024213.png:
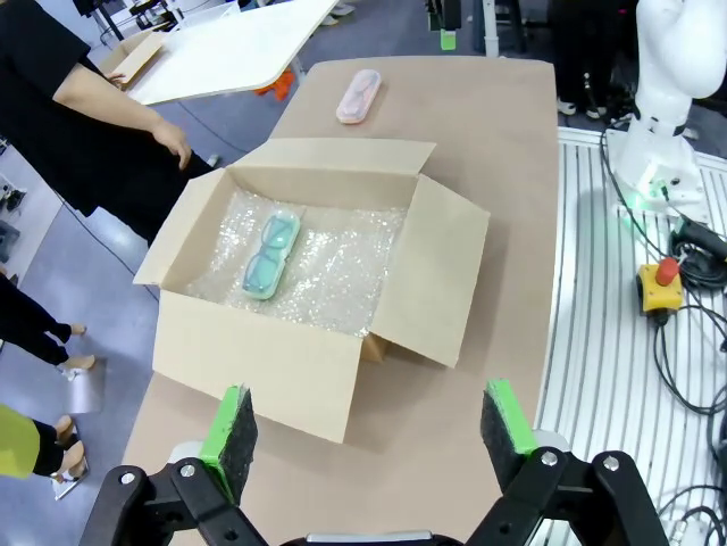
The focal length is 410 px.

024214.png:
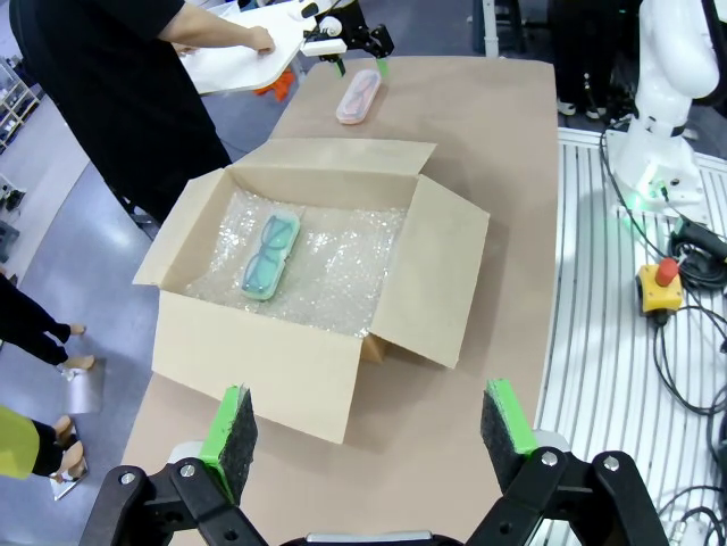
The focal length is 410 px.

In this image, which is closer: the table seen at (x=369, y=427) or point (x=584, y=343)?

table seen at (x=369, y=427)

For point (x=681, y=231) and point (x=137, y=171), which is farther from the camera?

point (x=137, y=171)

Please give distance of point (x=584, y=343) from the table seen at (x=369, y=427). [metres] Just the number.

0.40

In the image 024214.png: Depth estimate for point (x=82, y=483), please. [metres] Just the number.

1.52

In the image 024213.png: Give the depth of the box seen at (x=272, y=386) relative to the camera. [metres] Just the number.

0.50

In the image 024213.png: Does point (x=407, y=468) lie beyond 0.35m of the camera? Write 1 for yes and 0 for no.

1

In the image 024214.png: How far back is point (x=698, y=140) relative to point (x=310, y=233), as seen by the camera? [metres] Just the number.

0.88

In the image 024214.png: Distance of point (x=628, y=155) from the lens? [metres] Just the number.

0.70

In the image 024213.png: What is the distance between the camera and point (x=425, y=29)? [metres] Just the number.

2.44

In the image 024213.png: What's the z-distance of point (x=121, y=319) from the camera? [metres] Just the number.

1.95

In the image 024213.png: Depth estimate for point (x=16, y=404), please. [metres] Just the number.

1.87

